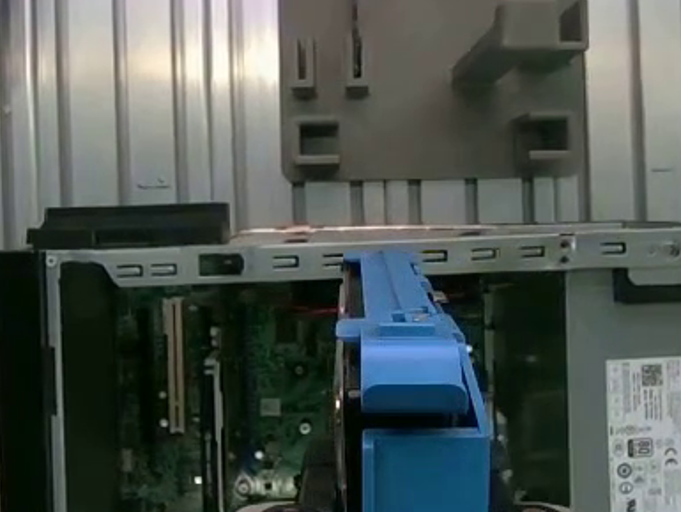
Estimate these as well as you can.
Along the camera's viewing axis, the surface at 451,45 is 47 cm out.
Relative to the camera, the surface at 98,36 sits at a depth of 48 cm.
The range from the camera to the surface at 296,367 is 47 cm.
The z-distance from the camera to the surface at 448,139 is 48 cm.
Of the surface at 92,247 and the surface at 570,71, the camera is closer to the surface at 92,247.
